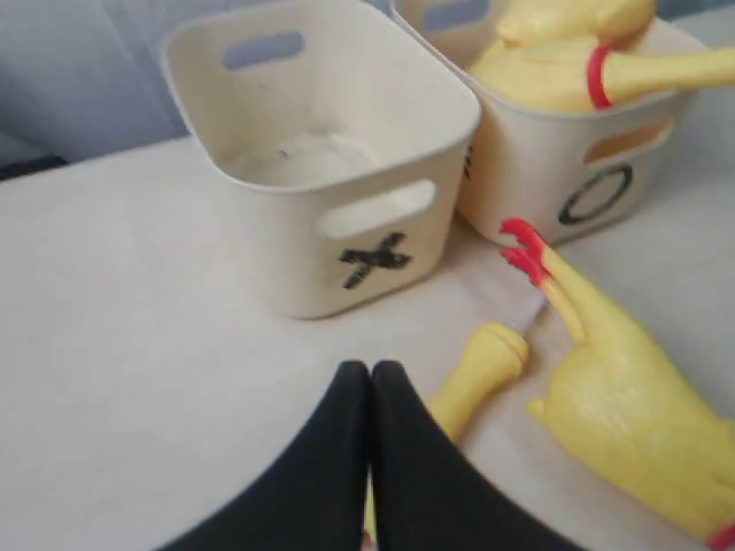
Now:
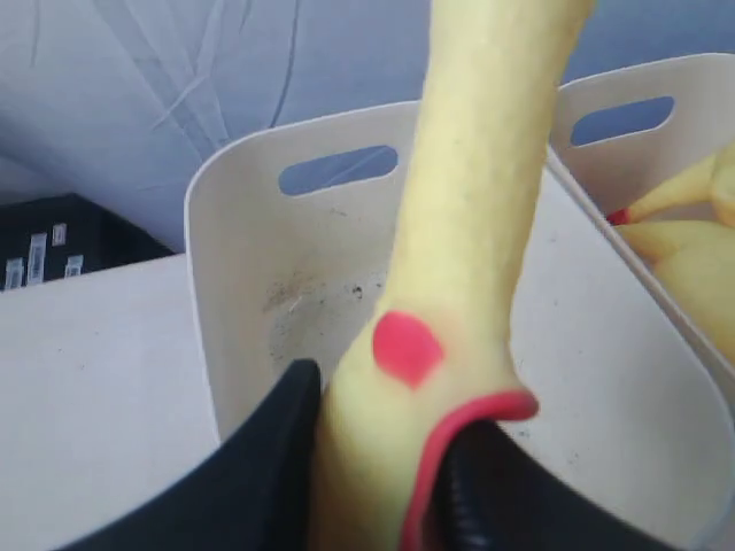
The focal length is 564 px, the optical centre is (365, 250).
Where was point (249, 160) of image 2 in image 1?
[201, 36]
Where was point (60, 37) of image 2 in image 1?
out of view
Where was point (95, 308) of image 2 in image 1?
[91, 180]
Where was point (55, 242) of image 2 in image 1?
hidden
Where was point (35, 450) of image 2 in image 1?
[60, 257]
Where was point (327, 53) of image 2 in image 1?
[252, 2]
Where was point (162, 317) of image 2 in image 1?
[143, 181]
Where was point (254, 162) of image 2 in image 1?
[204, 38]
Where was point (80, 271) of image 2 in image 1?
hidden
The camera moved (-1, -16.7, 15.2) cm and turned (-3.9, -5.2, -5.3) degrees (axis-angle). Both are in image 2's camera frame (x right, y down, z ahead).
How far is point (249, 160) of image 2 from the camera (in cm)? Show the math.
In image 1: (201, 36)
Lens distortion: small
Corrected for the turn = (201, 36) rotated by (3.9, 5.2, 5.3) degrees = (273, -16)
Shift in y = -16 - 160 = -176 px
Pixels from centre = -16 - 250 = -266 px
Depth = (focal length * move down - pixels from centre * move ahead) / shift = (564 * (-16.7) - (-266) * 15.2) / (-176) = (-9418.8 - (-4043.2)) / (-176) = -5375.6 / (-176) = 30.5 cm
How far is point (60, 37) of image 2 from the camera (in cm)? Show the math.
In image 1: out of view, so can't triangulate
Estimated depth ~ 43.6 cm
